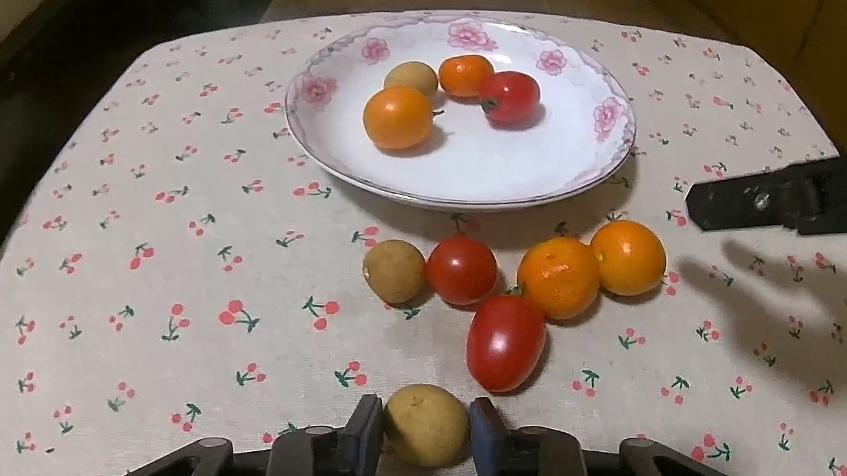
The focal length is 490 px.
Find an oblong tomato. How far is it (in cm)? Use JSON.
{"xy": [508, 325], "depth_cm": 17.7}
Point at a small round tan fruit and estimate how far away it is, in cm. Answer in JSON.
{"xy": [429, 426], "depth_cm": 14.6}
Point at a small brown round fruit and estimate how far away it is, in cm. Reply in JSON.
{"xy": [414, 72], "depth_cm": 26.0}
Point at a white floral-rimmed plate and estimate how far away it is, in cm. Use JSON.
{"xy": [472, 163], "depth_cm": 25.1}
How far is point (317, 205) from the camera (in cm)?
23.9
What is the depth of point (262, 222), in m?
0.232
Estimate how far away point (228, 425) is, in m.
0.176
